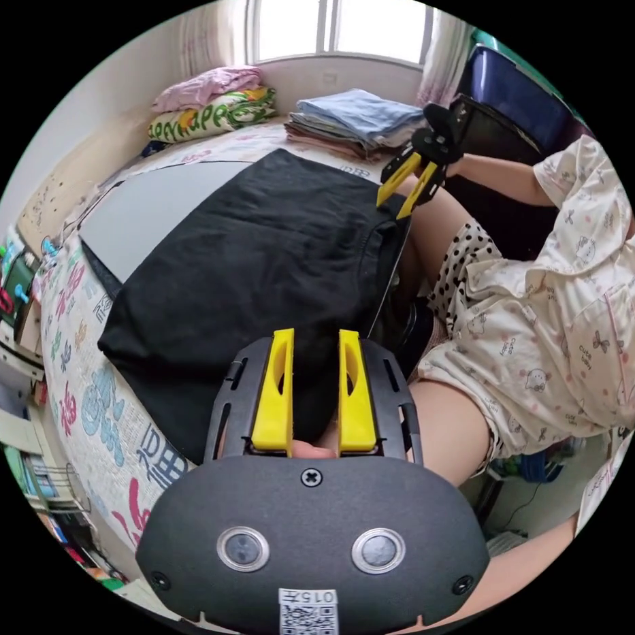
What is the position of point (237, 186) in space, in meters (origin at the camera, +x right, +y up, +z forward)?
(-0.230, 0.380, 0.448)

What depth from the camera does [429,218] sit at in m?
0.494

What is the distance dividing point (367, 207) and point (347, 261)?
0.613ft

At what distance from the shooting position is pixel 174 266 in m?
0.327

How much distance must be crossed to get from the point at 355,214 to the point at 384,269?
0.161 m

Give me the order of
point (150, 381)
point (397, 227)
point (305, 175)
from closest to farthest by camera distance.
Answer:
point (150, 381)
point (397, 227)
point (305, 175)

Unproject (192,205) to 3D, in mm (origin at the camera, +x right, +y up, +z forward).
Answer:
(-349, 321, 417)

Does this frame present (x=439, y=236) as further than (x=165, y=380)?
Yes

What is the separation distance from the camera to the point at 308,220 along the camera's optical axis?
1.238 ft

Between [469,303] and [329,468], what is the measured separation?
0.508 metres

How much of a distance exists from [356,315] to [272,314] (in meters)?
0.128

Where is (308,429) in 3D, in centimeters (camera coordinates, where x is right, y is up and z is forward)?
(-1.2, -14.6, 22.4)

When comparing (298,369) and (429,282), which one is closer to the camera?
(298,369)

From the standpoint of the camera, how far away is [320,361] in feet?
0.841

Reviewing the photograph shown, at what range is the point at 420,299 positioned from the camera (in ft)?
2.247

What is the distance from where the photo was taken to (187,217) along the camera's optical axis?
0.394 meters

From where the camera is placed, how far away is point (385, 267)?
33.1 cm

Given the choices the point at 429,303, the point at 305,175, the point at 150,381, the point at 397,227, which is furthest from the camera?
the point at 429,303

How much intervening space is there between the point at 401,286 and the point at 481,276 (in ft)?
1.339

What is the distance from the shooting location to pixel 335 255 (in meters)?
0.336

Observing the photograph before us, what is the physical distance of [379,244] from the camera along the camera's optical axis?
0.351 meters

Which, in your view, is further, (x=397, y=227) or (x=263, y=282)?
(x=397, y=227)

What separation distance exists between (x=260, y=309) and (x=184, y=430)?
222 millimetres
